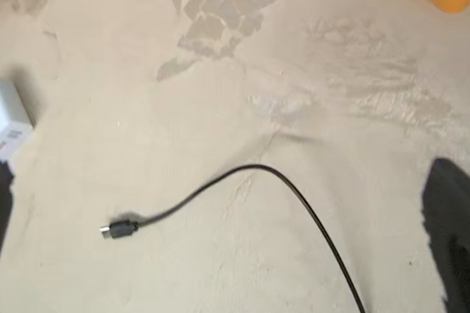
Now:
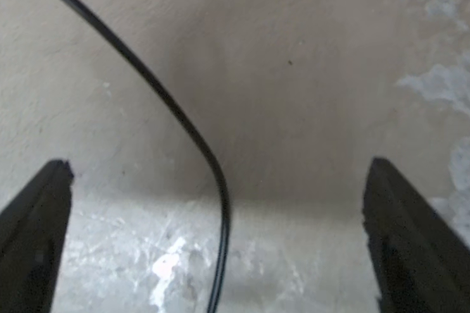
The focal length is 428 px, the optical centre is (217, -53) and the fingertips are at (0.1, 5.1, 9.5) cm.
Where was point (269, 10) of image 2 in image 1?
[399, 227]
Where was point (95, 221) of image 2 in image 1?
out of view
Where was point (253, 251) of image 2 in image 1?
out of view
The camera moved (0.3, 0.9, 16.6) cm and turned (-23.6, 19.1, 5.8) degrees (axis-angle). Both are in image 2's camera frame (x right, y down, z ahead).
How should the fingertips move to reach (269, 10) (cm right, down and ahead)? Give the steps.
Same point in image 1: (399, 227)
Lens distortion: small
With the camera's turn undone = (399, 227) rotated by (23.6, -19.1, -5.8) degrees = (245, -1)
Parallax in x = 245 - 269 = -24 px
Pixels from centre = 245 - 217 = 28 px
Depth = (focal length * move right - pixels from centre * move ahead) / parallax = (428 * 0.3 - 28 * 16.6) / (-24) = (128.4 - 464.8) / (-24) = -336.4 / (-24) = 14.0 cm
Right of the camera: about 1.7 cm
Down from the camera: about 1.9 cm
Offset = (right, down, depth) - fingertips = (1.7, 1.9, 14.0) - (0.1, 5.1, 9.5) = (1.6, -3.2, 4.5) cm
If I closed now, would that point be between the fingertips? no
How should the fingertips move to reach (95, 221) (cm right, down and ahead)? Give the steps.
Same point in image 1: out of view, so can't triangulate
Estimated depth: about 12.9 cm
Right of the camera: about -3.7 cm
Down from the camera: about 7.7 cm
Offset = (right, down, depth) - fingertips = (-3.7, 7.7, 12.9) - (0.1, 5.1, 9.5) = (-3.8, 2.6, 3.4) cm
If I closed now, would that point be between the fingertips? no
